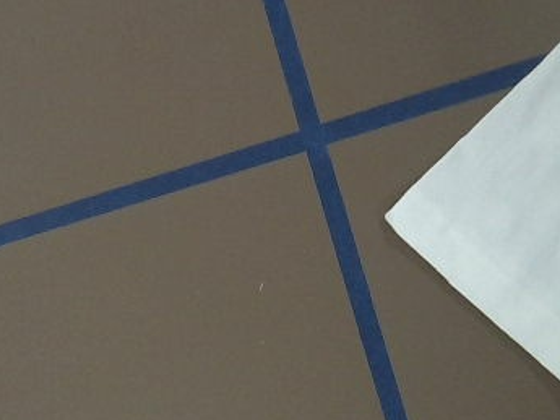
> From this vantage point, how far off is the point at x=508, y=98 (centimetres)? Roughly is fine. Return JSON.
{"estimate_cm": 35}
> What's the distance to the point at x=94, y=4 from the camera position (centimetres)? Roughly is fine. Return JSON.
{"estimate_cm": 36}
> Tell me the distance between the camera and the point at x=528, y=344. Give it in centimetres. Roughly is fine. Return JSON.
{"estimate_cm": 35}
> So how far is the point at x=379, y=210 from the point at x=335, y=51 (centimetres)? Roughly is fine. Return JSON.
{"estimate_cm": 8}
> At what distance from the camera does the point at x=379, y=210 appear (centimetres)? Roughly is fine. Return JSON.
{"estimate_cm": 35}
> distance camera the point at x=421, y=239
Give it in centimetres. Roughly is fine. Return JSON.
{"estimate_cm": 35}
> For this image, determine the depth of the point at x=130, y=391. Give it in centimetres. Roughly is fine. Return JSON.
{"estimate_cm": 36}
> How far do you reckon the point at x=130, y=391 is from the point at x=421, y=239 (centimetres)? Roughly is fine. Return JSON.
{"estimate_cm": 15}
